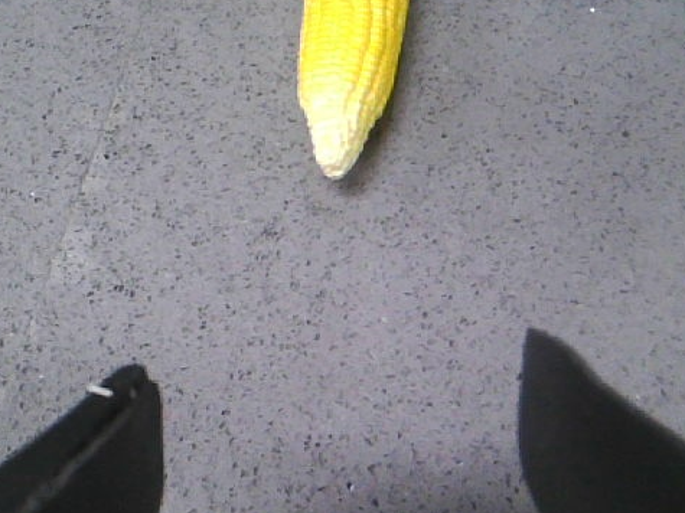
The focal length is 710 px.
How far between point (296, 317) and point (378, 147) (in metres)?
0.090

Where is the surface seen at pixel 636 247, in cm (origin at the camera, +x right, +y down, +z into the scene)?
(12.2, -0.4, 29.8)

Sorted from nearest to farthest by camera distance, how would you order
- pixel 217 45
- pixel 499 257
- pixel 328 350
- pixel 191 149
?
pixel 328 350
pixel 499 257
pixel 191 149
pixel 217 45

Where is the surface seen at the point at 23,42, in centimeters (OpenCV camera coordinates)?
(-15.6, -10.5, 34.2)

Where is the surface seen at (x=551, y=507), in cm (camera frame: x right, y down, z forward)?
(3.1, 3.7, 10.8)

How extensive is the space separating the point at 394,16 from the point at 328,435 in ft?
0.590

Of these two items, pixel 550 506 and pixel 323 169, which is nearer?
pixel 550 506

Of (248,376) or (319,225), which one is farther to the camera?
(319,225)

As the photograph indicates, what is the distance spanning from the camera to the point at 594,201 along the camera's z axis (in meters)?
0.309

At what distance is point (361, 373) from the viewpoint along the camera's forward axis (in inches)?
10.57

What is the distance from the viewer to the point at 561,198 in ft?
1.013

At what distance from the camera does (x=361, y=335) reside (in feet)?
0.905

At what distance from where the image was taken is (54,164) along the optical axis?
309mm

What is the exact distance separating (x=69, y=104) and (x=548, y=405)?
0.284m

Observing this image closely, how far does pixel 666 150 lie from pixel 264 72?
0.620ft

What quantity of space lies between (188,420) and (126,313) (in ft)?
0.164

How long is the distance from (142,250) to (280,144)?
7.7 centimetres

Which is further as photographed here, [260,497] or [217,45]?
[217,45]

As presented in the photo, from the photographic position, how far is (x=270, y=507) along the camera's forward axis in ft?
0.806

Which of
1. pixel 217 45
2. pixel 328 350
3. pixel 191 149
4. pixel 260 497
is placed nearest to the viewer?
pixel 260 497

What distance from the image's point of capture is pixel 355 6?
0.300m

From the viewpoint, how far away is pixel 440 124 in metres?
0.326

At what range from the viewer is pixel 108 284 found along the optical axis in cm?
28.2
